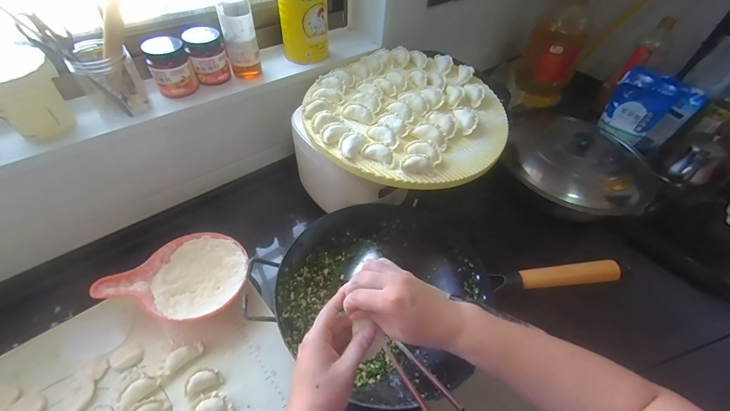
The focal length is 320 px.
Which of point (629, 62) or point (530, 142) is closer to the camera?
point (530, 142)

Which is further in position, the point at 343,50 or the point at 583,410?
the point at 343,50

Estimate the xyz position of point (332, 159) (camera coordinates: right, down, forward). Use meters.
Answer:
(-0.056, -0.078, 0.552)

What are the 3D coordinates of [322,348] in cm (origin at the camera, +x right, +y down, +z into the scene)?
(-4.0, 13.4, 30.4)

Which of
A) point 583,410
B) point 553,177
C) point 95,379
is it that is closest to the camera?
point 583,410

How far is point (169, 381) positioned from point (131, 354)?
85 mm

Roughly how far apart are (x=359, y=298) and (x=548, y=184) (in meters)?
0.569

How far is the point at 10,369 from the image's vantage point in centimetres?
49.7

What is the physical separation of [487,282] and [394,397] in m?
0.234

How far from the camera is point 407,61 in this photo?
0.735 meters

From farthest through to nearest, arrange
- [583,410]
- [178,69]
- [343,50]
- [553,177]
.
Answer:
[343,50], [553,177], [178,69], [583,410]

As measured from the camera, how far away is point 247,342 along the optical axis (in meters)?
0.543

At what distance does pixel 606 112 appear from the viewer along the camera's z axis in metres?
0.888

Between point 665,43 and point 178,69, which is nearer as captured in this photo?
point 178,69

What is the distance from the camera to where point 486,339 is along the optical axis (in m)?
0.319

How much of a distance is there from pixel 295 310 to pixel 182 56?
1.616 ft

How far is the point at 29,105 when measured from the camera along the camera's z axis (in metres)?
0.477

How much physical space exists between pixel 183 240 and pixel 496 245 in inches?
26.54

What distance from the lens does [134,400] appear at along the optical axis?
463 millimetres

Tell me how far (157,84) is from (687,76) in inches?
55.43

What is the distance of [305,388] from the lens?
0.285 metres

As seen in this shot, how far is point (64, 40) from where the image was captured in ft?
1.629

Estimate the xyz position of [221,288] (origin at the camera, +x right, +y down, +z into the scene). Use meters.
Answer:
(-0.265, 0.153, 0.598)
